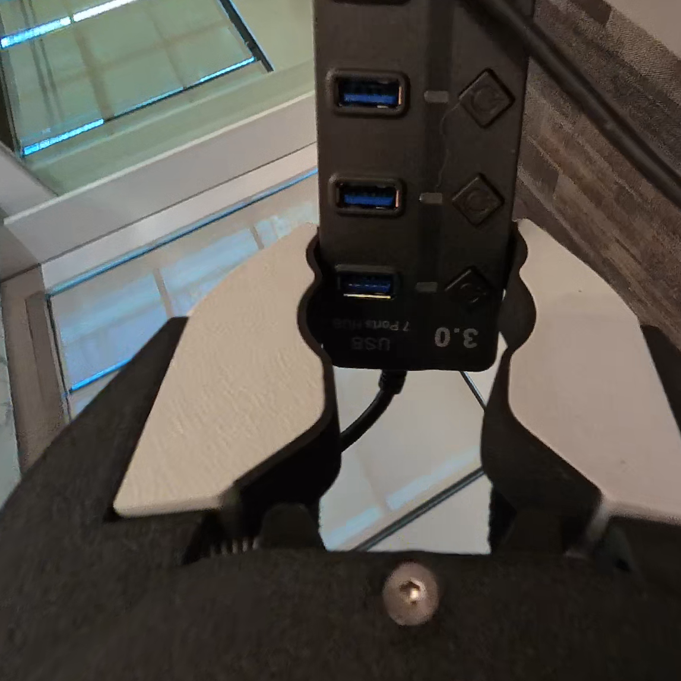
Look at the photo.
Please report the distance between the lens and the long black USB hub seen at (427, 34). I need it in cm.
That's 8.6 centimetres.
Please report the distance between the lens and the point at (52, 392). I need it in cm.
That's 310.2 centimetres.
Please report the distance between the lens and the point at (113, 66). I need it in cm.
That's 419.5 centimetres.
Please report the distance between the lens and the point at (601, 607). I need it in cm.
That's 5.0 centimetres.
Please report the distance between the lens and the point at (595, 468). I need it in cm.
That's 6.5 centimetres.
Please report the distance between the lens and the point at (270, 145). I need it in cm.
That's 324.4 centimetres.
